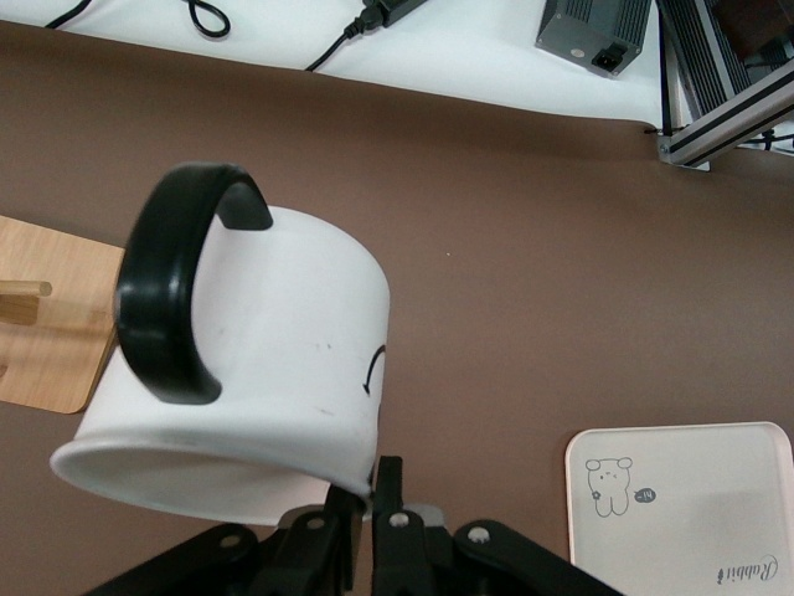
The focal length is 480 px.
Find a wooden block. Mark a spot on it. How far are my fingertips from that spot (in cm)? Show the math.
Where the fingertips would meet: pixel (370, 485), depth ≈ 16.4 cm
Wooden block: pixel (53, 353), depth ≈ 43.2 cm
Forward = object depth - fingertip depth = 43.2 - 16.4 = 26.8 cm
Right of the fingertips ≈ -30.5 cm
Down from the fingertips ≈ -1.7 cm
Straight-line distance = sqrt(forward^2 + right^2 + down^2) = sqrt(26.8^2 + (-30.5)^2 + (-1.7)^2) = 40.6 cm
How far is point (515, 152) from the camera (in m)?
0.578
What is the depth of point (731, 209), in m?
0.637
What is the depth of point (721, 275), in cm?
61.8
